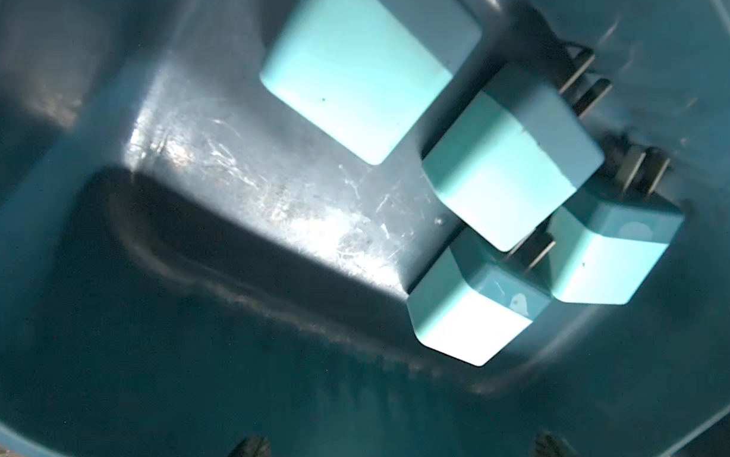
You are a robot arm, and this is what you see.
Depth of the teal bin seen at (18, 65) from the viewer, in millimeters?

About 67 mm

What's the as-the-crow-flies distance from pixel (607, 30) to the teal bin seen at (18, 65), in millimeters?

About 126 mm

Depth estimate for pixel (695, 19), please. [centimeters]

About 7.2 cm

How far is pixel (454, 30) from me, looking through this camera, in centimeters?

About 9.7 cm

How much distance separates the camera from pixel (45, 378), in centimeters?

About 10.2 cm

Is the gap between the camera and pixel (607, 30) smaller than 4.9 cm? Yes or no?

No

